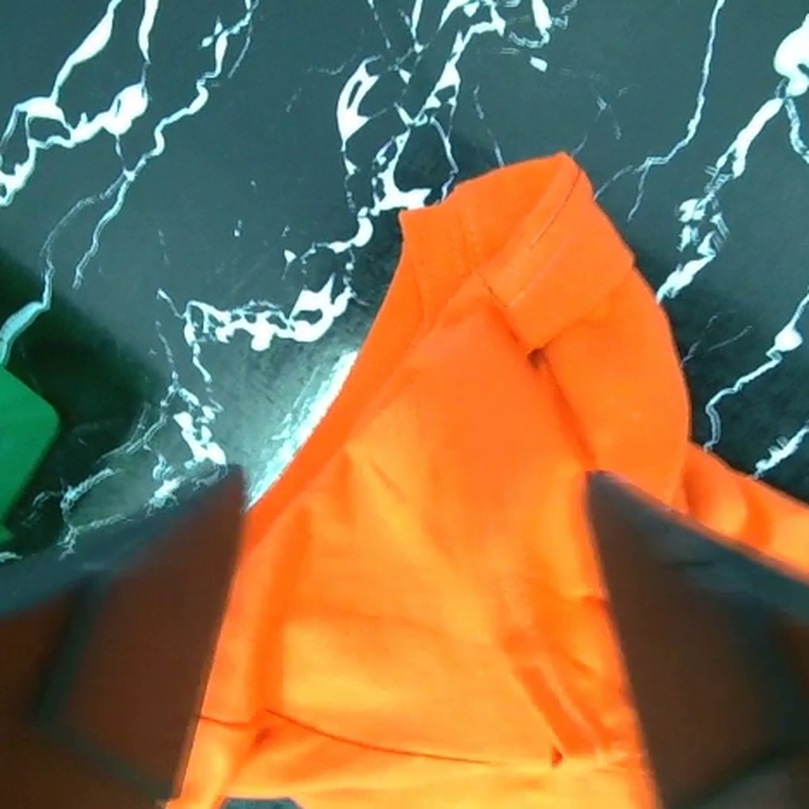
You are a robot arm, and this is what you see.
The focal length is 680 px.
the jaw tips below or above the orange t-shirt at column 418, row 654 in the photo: Above.
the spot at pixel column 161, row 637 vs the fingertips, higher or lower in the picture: Lower.
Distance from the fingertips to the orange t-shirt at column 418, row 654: 9.9 cm.
